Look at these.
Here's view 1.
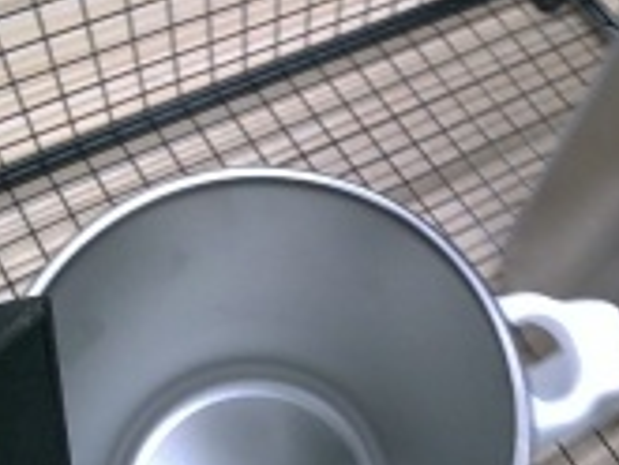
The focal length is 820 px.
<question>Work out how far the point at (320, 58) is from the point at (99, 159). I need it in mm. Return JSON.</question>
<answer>{"result_mm": 88}</answer>
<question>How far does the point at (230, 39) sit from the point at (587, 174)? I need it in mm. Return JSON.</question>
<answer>{"result_mm": 166}</answer>
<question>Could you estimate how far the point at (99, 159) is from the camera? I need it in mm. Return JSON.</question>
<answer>{"result_mm": 283}</answer>
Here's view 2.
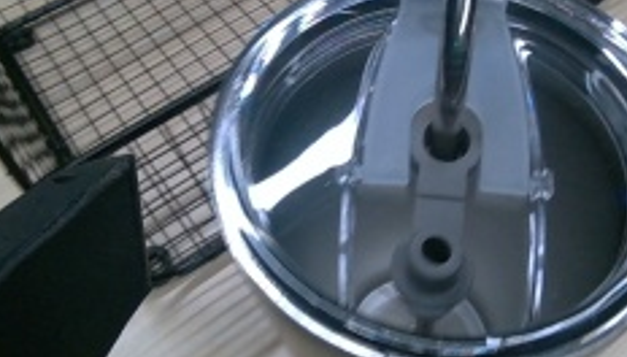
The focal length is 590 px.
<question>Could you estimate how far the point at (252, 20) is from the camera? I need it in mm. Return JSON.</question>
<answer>{"result_mm": 350}</answer>
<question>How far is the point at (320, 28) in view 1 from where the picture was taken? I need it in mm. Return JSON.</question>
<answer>{"result_mm": 309}</answer>
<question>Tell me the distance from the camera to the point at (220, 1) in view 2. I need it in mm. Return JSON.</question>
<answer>{"result_mm": 362}</answer>
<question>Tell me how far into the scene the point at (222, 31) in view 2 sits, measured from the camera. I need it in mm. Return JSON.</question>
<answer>{"result_mm": 349}</answer>
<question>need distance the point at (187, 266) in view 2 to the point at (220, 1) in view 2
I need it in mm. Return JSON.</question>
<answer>{"result_mm": 174}</answer>
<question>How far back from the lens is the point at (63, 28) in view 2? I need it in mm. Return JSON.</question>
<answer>{"result_mm": 365}</answer>
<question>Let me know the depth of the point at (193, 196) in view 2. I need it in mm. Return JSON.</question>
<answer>{"result_mm": 290}</answer>
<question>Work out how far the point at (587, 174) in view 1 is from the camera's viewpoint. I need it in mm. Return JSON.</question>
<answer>{"result_mm": 193}</answer>
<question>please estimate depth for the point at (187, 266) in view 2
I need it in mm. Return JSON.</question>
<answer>{"result_mm": 270}</answer>
